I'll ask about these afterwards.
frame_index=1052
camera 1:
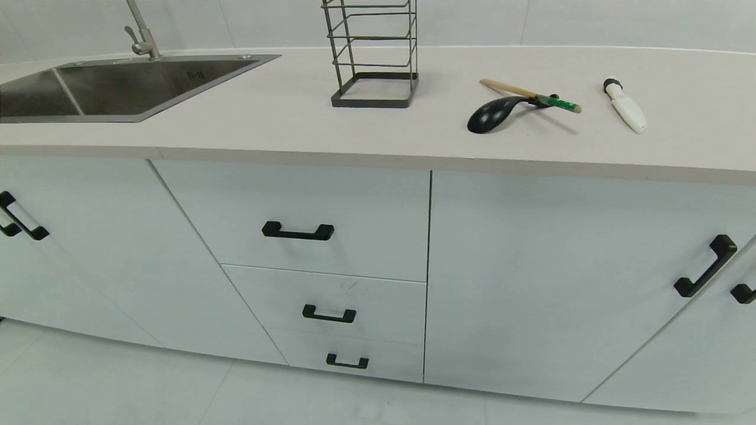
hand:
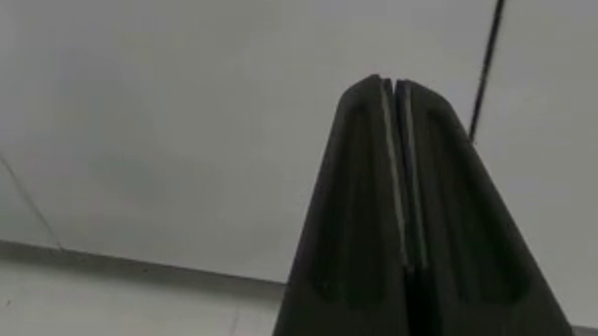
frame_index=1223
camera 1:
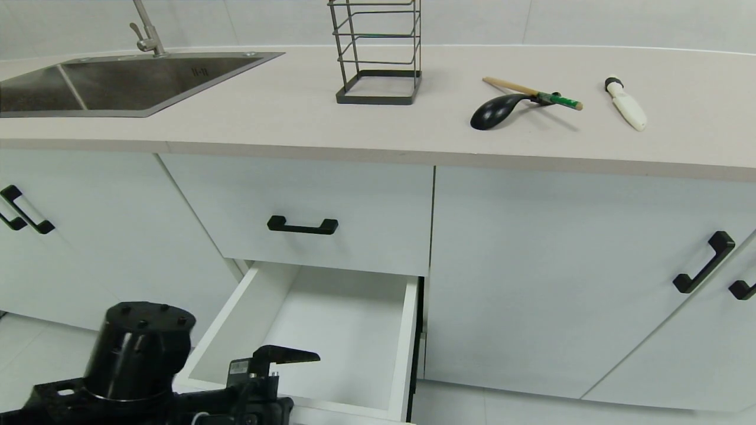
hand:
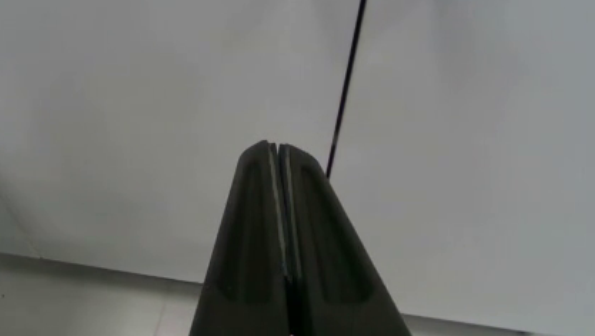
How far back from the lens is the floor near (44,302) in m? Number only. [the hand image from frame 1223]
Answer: 0.690
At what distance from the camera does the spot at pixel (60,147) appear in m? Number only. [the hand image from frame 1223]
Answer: 0.436
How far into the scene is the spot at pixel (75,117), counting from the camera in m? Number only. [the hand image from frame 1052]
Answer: 0.498
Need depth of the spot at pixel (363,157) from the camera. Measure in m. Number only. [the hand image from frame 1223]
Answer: 0.415
